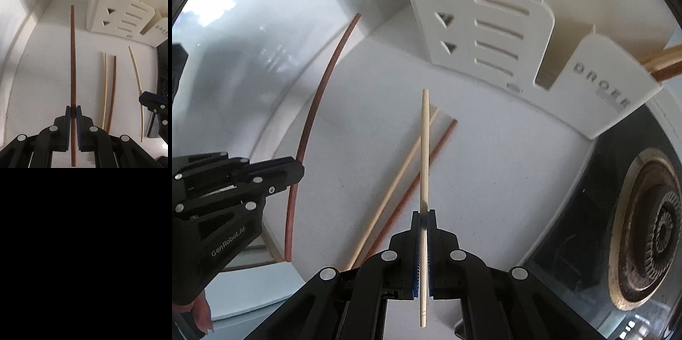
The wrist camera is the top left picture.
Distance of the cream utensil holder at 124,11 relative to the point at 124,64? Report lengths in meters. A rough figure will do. 0.11 meters
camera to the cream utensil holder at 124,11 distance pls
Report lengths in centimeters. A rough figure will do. 13 centimeters
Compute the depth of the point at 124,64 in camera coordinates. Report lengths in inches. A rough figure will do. 8 inches
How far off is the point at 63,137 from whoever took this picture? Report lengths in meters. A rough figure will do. 0.07 meters
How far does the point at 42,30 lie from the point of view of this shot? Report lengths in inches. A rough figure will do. 8 inches
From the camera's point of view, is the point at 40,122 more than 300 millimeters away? No
